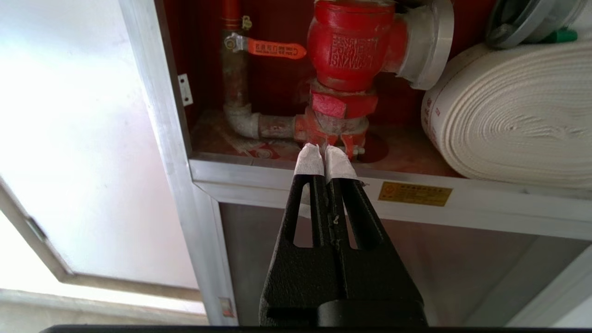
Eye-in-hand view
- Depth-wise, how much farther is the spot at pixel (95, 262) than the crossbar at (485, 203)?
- around 25.1 inches
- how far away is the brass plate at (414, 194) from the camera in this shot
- around 16.2 inches
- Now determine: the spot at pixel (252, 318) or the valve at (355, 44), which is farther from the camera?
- the spot at pixel (252, 318)
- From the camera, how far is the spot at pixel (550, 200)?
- around 15.4 inches
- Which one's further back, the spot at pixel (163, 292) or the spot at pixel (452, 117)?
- the spot at pixel (163, 292)
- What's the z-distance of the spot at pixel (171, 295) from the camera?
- around 42.7 inches
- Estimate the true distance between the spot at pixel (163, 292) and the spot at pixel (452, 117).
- around 43.8 inches
